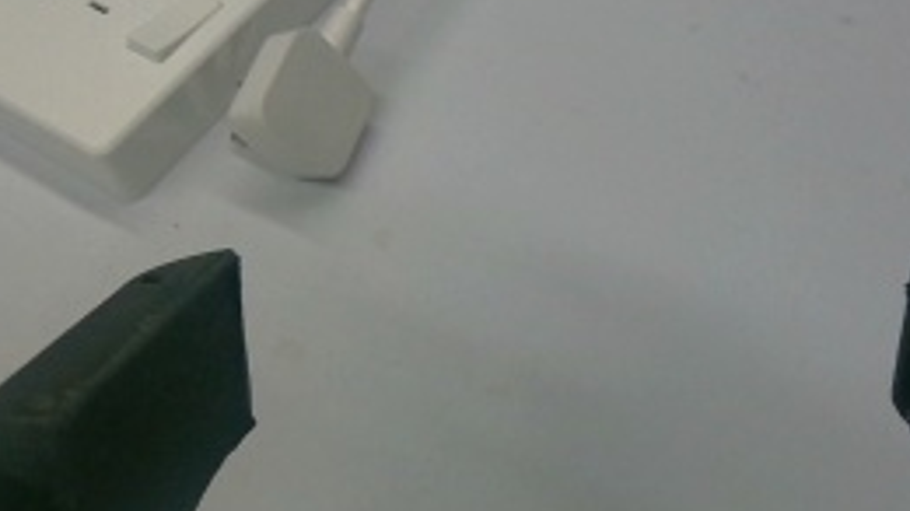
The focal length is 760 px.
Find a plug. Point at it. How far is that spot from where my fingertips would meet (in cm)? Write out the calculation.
Where the fingertips would meet: at (559, 281), depth ≈ 11.2 cm
Plug: at (302, 106), depth ≈ 21.7 cm
Forward = object depth - fingertip depth = 21.7 - 11.2 = 10.5 cm
Right of the fingertips ≈ -6.5 cm
Down from the fingertips ≈ -4.4 cm
Distance = √(forward² + right² + down²) = √(10.5² + (-6.5)² + (-4.4)²) = 13.1 cm
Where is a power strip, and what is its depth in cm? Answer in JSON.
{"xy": [89, 47], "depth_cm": 23.1}
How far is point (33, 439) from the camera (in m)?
0.061
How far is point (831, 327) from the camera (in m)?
0.216
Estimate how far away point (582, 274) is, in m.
0.222
